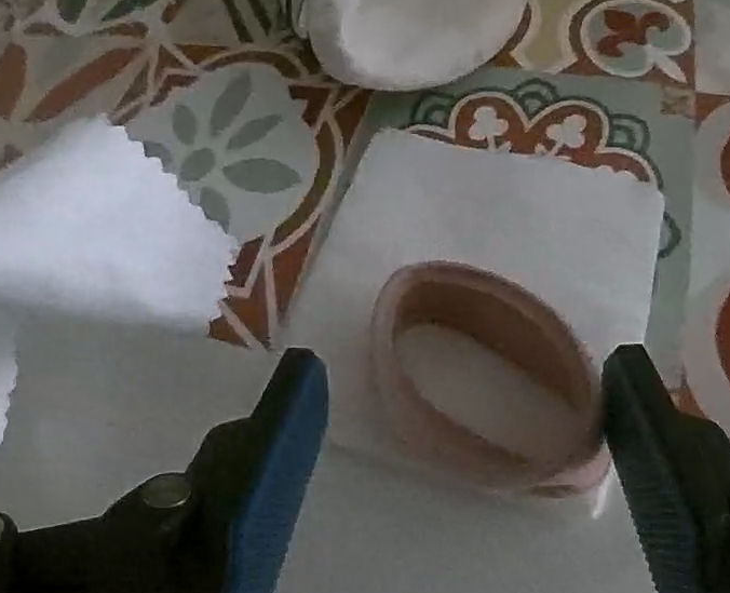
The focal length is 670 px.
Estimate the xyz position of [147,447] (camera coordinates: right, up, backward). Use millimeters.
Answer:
(-53, -38, -154)

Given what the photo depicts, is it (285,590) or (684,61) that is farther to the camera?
(684,61)

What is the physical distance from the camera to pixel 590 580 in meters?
0.121

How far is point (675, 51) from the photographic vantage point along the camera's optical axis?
0.571 ft

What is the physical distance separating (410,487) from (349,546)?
1.8 cm

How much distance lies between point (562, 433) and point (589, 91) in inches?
3.94

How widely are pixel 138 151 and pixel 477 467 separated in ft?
0.300

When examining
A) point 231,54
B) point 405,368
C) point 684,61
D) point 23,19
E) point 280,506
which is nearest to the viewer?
point 280,506

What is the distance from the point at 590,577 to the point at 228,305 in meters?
0.106

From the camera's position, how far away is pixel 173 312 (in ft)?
0.430

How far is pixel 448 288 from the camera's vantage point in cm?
13.7

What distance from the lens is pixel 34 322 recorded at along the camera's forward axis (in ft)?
0.581

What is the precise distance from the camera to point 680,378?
0.134 metres

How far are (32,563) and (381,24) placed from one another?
136 mm

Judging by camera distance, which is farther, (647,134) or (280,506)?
(647,134)

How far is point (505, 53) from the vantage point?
18.6cm

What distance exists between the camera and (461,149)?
16.9 centimetres

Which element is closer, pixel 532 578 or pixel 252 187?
pixel 532 578

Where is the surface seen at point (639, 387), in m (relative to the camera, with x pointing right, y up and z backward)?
(0.044, -0.016, -0.102)

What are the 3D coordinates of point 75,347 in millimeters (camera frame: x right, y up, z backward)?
(-80, -16, -171)

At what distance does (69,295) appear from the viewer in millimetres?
121

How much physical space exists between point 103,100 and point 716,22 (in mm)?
208

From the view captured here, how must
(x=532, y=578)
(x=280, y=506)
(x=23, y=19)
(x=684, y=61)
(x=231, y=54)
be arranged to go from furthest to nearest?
(x=23, y=19) → (x=231, y=54) → (x=684, y=61) → (x=532, y=578) → (x=280, y=506)
